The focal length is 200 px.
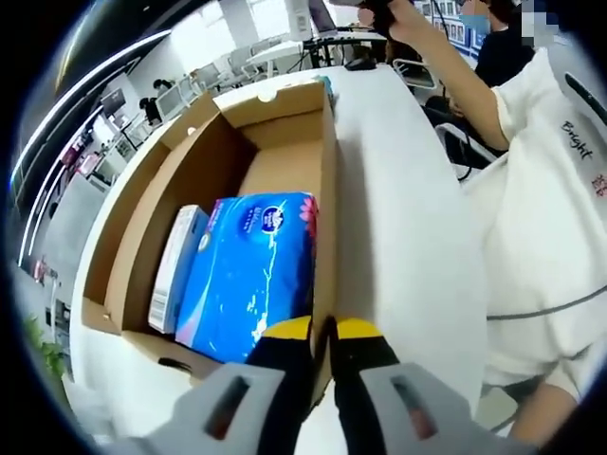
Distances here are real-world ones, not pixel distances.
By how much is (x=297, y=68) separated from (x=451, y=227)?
2.435 meters

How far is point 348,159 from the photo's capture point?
0.249 metres

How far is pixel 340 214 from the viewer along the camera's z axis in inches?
8.24

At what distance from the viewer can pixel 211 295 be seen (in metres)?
0.119

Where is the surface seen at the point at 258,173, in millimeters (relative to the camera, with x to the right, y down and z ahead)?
(-82, -78, 259)

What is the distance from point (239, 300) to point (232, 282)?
13mm

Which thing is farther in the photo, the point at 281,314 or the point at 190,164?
the point at 190,164

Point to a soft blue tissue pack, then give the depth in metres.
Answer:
(251,265), 0.124 metres

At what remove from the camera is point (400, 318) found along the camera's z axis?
0.146 meters

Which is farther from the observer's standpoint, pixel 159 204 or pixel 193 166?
pixel 193 166

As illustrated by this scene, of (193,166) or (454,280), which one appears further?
(193,166)

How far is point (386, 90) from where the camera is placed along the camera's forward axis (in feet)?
1.166

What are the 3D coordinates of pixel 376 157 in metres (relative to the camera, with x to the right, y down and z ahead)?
(0.077, -0.096, 0.243)

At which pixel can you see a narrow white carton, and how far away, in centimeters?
(175, 270), 13.0 centimeters

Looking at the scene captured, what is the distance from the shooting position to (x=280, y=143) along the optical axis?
0.277 meters

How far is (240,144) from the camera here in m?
0.263

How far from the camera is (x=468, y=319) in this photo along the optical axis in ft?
0.421

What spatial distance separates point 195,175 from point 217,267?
125 millimetres

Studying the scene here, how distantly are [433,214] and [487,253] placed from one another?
0.246ft

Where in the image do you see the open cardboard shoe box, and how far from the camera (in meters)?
(285,156), 0.265 meters
